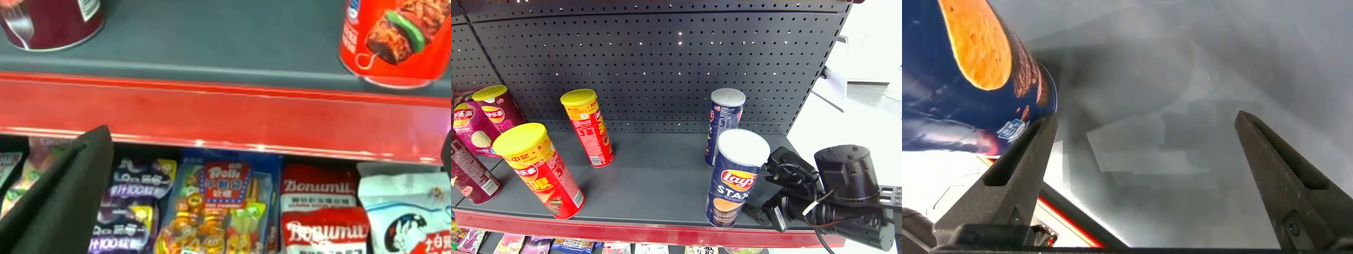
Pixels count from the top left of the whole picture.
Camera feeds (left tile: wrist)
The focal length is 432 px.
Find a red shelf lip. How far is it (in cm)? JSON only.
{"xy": [262, 110], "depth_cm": 25.1}
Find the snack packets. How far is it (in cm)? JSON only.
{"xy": [222, 227], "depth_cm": 61.1}
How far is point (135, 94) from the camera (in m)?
0.26
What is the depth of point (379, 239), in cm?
58.7
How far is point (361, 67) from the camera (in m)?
0.25
